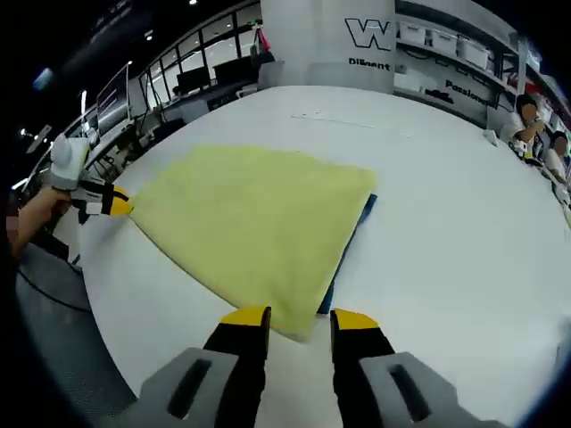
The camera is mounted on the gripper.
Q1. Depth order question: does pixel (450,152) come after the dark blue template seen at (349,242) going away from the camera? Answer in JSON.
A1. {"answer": true}

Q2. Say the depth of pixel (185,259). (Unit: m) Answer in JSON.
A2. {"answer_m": 0.17}

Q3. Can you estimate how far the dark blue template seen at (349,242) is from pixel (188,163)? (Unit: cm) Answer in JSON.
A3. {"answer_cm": 33}

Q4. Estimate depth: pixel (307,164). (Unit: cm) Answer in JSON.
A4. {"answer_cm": 25}

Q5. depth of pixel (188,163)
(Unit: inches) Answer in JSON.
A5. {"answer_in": 12}

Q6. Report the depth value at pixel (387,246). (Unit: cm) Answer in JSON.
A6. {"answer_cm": 16}

